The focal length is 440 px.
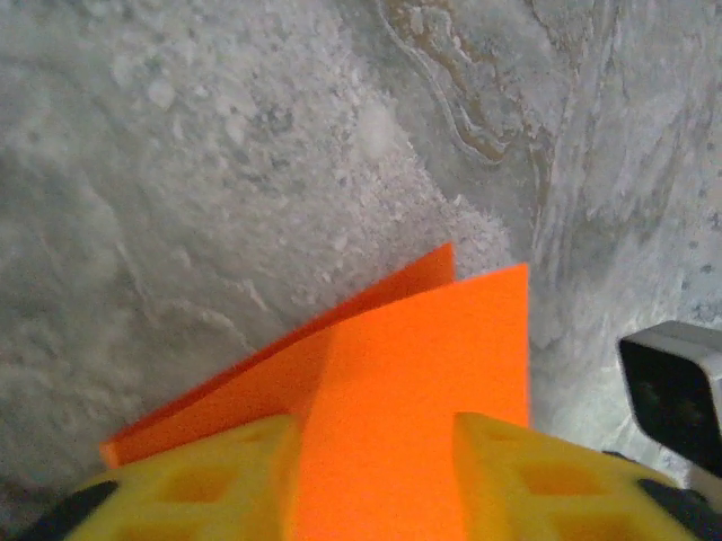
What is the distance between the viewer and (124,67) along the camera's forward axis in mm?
62

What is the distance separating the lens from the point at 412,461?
12.4 cm

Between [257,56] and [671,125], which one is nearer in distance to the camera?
[257,56]

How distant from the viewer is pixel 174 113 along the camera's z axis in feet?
0.223

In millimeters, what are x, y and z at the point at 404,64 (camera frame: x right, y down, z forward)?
(9, -48, 103)

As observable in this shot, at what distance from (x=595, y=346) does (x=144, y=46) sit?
277 mm

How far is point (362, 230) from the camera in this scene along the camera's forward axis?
10.3 centimetres

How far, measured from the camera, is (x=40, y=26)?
0.179 feet

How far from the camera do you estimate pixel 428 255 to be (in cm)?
12.3

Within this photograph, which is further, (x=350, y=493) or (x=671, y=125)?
(x=671, y=125)

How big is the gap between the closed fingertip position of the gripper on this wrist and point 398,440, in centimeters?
2.8

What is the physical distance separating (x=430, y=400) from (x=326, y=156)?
74 millimetres

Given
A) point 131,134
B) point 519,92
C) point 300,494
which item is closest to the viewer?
point 131,134

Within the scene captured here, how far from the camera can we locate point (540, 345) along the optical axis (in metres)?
0.201

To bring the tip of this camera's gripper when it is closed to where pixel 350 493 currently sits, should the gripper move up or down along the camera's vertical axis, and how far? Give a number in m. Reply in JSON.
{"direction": "down", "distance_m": 0.020}

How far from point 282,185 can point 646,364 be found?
5.83 inches

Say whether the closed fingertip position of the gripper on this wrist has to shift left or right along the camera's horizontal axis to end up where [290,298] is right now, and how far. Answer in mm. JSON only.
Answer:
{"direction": "left", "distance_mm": 17}

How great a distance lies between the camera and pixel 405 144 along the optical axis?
10.8cm

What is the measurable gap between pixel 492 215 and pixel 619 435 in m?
0.333

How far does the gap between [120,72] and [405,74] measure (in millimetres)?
64

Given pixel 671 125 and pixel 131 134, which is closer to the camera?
pixel 131 134

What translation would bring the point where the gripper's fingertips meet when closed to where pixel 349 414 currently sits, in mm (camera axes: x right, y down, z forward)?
(-5, -2, 10)

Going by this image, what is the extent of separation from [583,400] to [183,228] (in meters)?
0.273

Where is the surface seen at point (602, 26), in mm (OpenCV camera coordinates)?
(101, -104, 187)

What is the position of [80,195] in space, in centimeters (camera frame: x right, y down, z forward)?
(-4.0, -1.1, 6.1)

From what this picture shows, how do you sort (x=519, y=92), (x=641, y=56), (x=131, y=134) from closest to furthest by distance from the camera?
1. (x=131, y=134)
2. (x=519, y=92)
3. (x=641, y=56)

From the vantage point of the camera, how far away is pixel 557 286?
0.665ft
